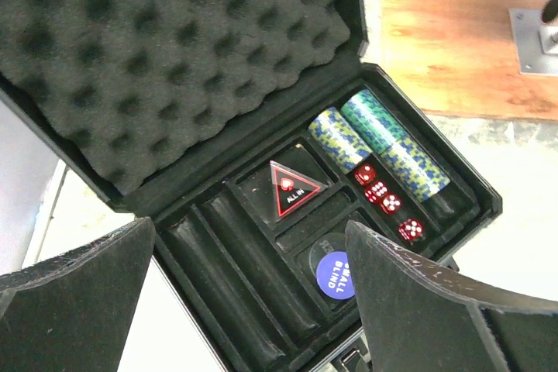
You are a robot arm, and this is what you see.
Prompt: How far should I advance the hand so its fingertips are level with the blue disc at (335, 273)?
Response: 0.069 m

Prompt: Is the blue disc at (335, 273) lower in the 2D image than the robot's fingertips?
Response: yes

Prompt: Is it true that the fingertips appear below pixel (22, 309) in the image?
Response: no

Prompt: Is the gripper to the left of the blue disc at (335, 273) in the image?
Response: yes

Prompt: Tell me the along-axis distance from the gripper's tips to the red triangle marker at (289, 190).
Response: 0.153 m

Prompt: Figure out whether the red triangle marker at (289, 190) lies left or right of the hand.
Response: right

